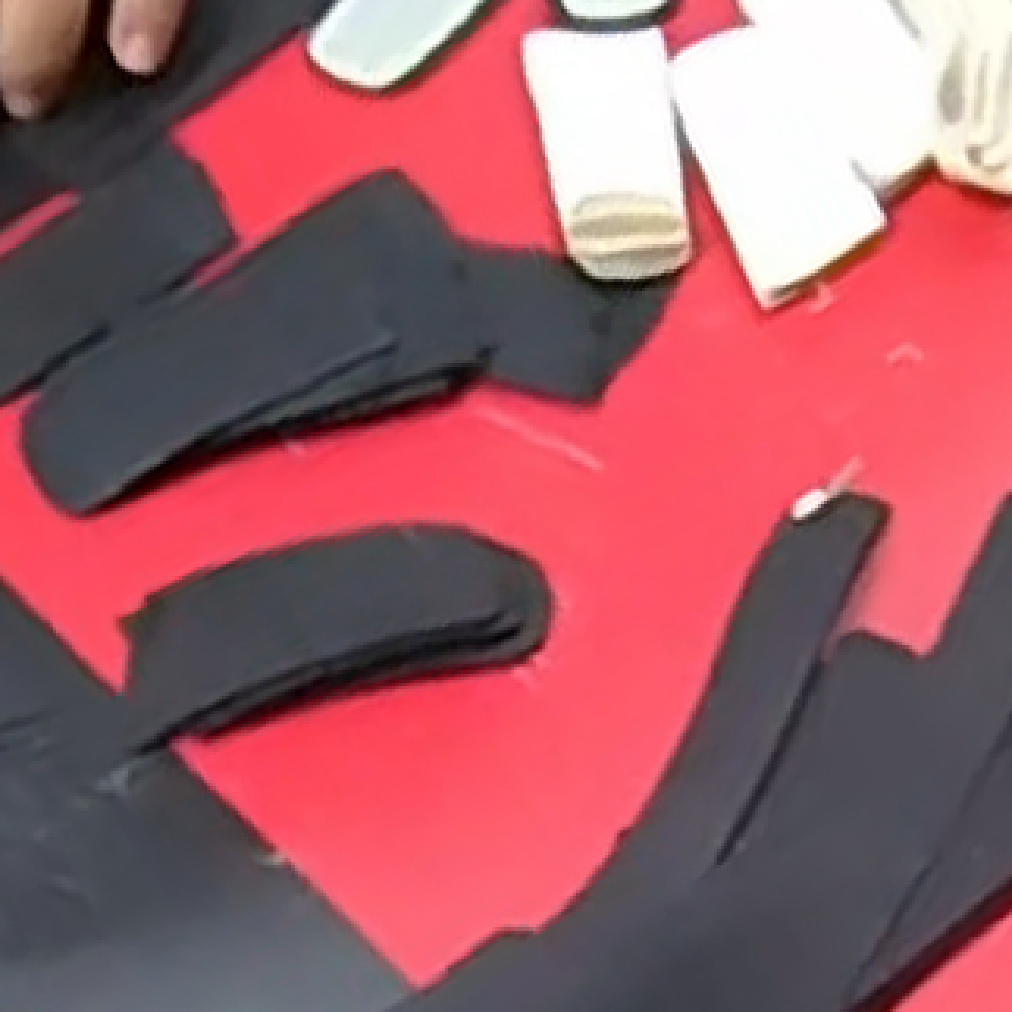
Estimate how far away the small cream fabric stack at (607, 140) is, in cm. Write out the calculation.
Opposite edges: (590, 31), (629, 282)
Physical span ≈ 5.2 cm
Span in the image = √((629 − 590)² + (282 − 31)²) = 254 px
Focal length ≈ 2430 px
Depth = focal length × physical span / span in the image = 2430 × 5.2 / 254 = 49.7 cm
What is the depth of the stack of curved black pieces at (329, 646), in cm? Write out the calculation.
Opposite edges: (118, 699), (552, 592)
Physical span ≈ 8.2 cm
Span in the image = √((552 − 118)² + (699 − 592)²) = 447 px
Depth = focal length × physical span / span in the image = 2430 × 8.2 / 447 = 44.6 cm
